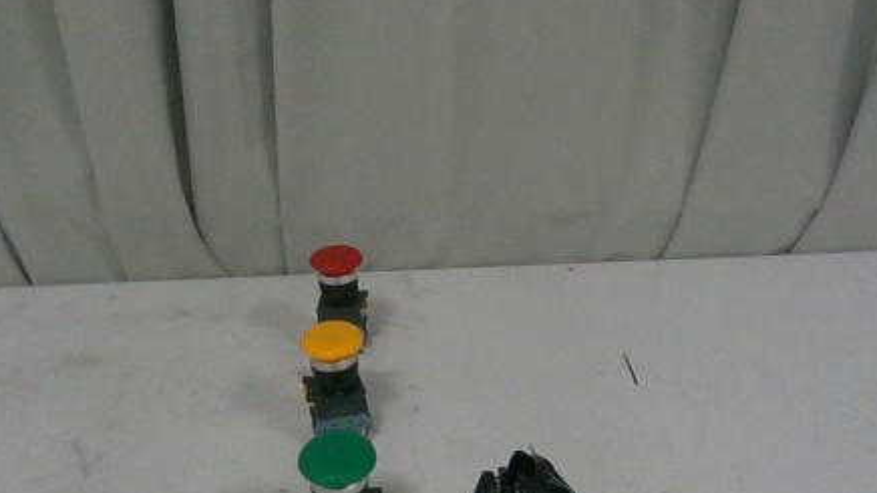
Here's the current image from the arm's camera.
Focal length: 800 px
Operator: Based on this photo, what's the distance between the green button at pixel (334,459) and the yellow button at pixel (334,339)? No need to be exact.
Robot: ~4 in.
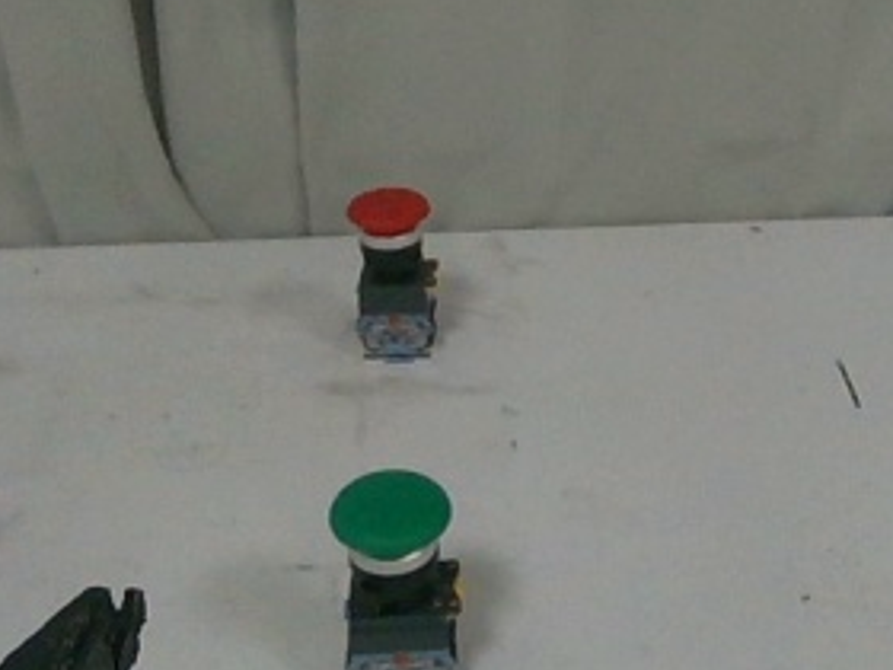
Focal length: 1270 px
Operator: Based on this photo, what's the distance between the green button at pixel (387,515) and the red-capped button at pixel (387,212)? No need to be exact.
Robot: ~8 in.
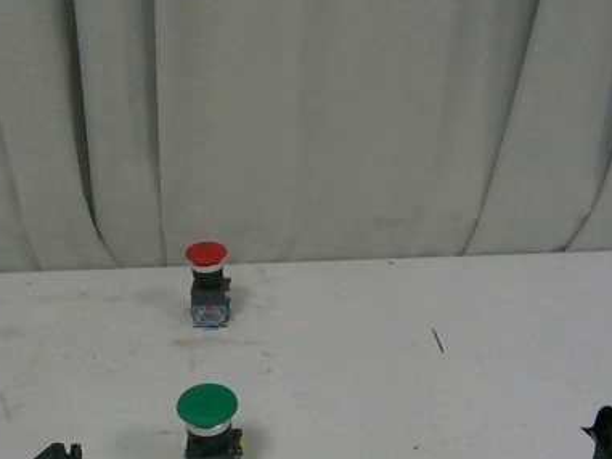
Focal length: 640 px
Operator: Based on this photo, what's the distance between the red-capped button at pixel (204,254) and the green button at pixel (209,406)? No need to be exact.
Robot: ~8 in.
